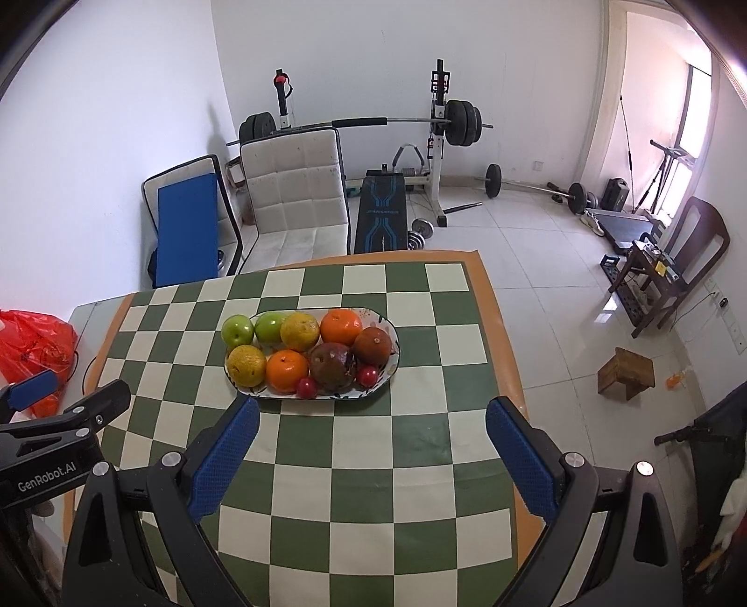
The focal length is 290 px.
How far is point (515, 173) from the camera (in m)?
2.04
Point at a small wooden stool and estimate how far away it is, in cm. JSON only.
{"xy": [613, 371], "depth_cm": 95.3}
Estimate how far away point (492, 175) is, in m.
1.92
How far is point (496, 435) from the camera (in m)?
0.10
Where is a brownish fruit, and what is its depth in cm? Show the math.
Position in the image: (372, 349)
Edge pixels: (355, 339), (390, 352)
Span in pixels = √((390 − 355)² + (352 − 339)²) = 37 px
Actual span ≈ 5.0 cm
Depth = focal length × actual span ÷ span in pixels = 290 × 5.0 ÷ 37 = 39.2 cm
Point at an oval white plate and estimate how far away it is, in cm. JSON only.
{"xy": [369, 319], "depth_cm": 45.2}
